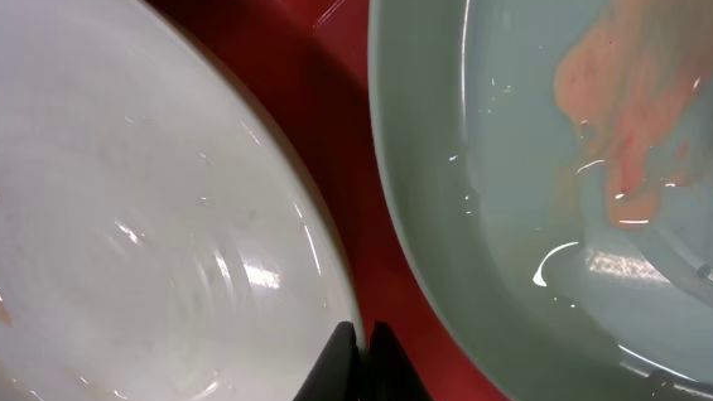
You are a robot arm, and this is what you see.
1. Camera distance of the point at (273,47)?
That's 85 millimetres.
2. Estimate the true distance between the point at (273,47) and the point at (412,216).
Close to 46 millimetres.
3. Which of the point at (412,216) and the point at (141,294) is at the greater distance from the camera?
The point at (141,294), I'd say.
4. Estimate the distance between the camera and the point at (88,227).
About 116 millimetres.
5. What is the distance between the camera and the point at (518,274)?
Close to 94 millimetres.
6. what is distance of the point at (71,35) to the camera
Looks like 91 millimetres.
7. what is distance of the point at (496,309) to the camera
About 95 millimetres.
